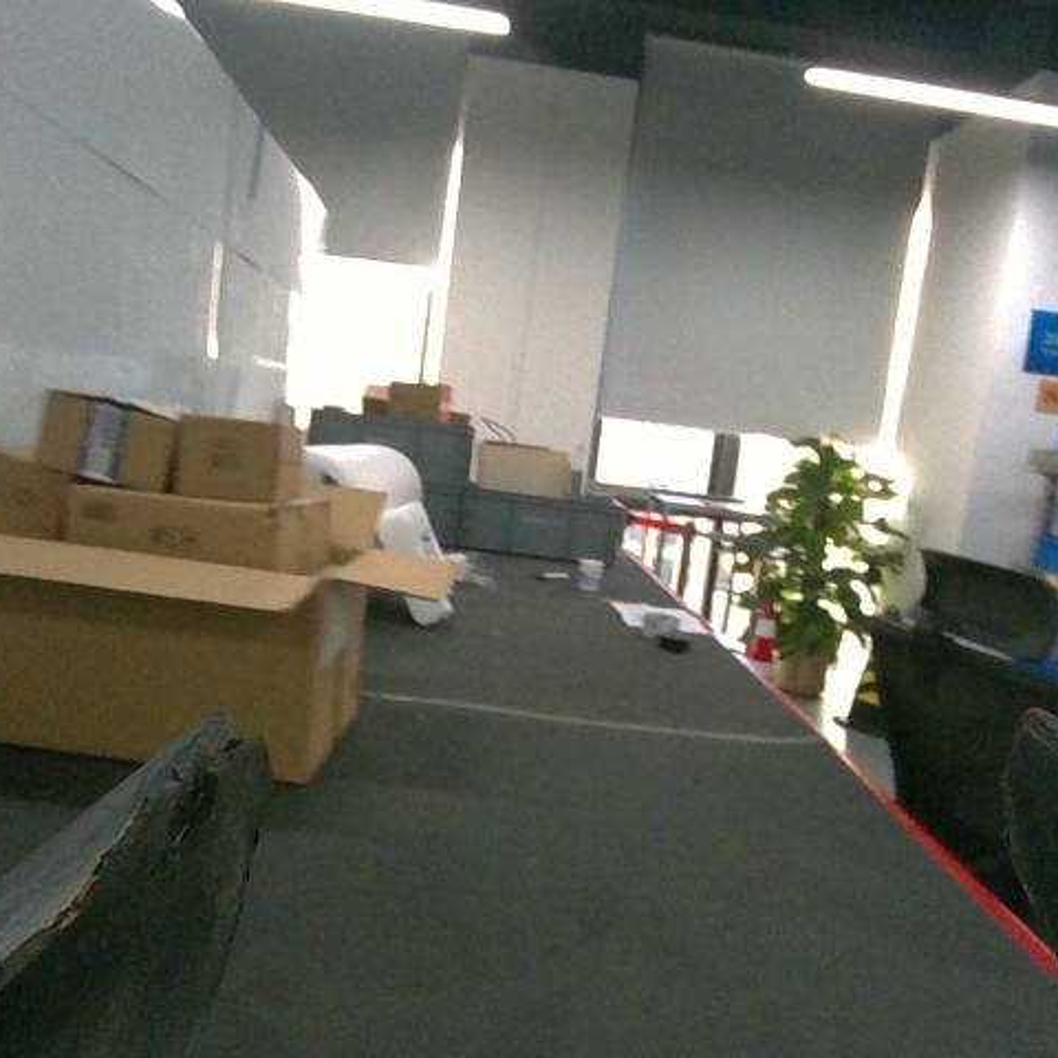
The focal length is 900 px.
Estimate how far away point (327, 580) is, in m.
1.026
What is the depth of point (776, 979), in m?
0.781
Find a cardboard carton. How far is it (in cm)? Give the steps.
Position in the image: (243, 461)
Endpoints: (177, 454), (300, 465)
Size in the image = sqrt((300 - 177)^2 + (465 - 454)^2) = 123 px
Actual size ≈ 14.4 cm
Distance from the camera = focal length * actual size / size in the image = 900 * 14.4 / 123 = 105.4 cm
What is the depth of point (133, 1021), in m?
0.076
